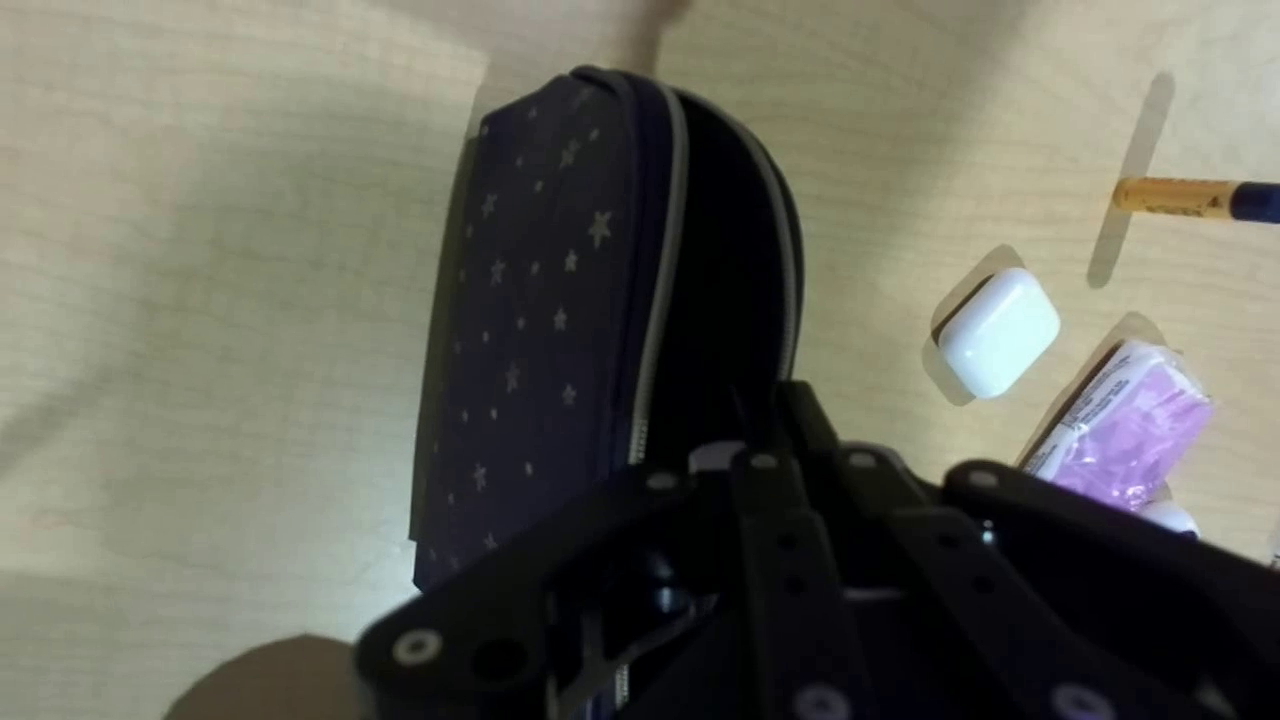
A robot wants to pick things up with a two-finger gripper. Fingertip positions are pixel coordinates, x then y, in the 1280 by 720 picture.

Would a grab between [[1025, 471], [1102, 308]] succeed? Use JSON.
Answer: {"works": false, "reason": "slips"}

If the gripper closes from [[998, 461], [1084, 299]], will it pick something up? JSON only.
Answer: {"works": false, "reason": "misses"}

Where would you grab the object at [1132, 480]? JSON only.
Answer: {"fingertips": [[1077, 494], [1154, 328]]}

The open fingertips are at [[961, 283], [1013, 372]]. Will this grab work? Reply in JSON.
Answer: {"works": true}

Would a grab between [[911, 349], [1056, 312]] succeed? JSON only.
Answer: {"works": true}

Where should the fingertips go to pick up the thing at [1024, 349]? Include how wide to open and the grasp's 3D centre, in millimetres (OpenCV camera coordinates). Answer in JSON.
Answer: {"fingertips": [[945, 273], [1017, 391]], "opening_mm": 76, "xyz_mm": [153, -12, 331]}

